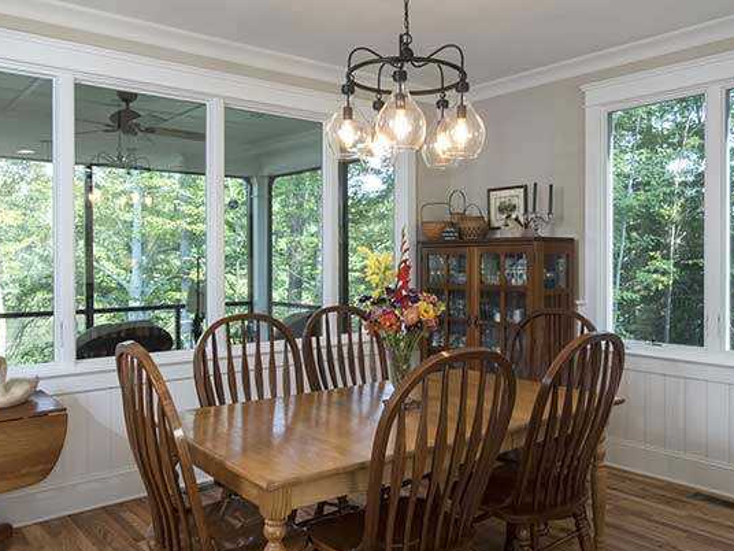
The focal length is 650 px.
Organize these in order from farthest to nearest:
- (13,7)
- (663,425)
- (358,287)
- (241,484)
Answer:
(358,287), (663,425), (13,7), (241,484)

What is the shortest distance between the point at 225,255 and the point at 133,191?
25.7 inches

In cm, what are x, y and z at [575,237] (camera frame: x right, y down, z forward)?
(140, -25, 434)

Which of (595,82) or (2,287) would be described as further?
(595,82)

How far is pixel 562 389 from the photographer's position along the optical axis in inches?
122

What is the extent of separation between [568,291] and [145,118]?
9.32ft

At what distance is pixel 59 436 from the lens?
9.55 ft

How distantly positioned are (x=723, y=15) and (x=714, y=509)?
2.61m

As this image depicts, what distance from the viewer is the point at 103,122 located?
12.0 ft

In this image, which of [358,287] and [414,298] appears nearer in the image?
[414,298]

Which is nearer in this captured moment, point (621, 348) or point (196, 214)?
point (621, 348)

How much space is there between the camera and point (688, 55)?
3.78 meters

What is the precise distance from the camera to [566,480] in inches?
91.4

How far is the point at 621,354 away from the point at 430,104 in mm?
3301

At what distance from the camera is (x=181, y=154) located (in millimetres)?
3935

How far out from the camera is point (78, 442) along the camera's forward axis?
3.47 metres

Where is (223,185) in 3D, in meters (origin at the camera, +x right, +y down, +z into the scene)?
(-0.88, -0.55, 4.06)

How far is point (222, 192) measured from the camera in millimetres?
4035

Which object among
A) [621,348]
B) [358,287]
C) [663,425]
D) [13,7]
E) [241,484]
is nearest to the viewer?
[241,484]

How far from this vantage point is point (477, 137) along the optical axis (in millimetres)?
2638

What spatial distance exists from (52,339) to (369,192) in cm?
234

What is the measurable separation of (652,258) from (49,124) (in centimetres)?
354

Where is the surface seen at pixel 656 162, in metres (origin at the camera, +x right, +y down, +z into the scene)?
(1.78, -0.69, 3.99)
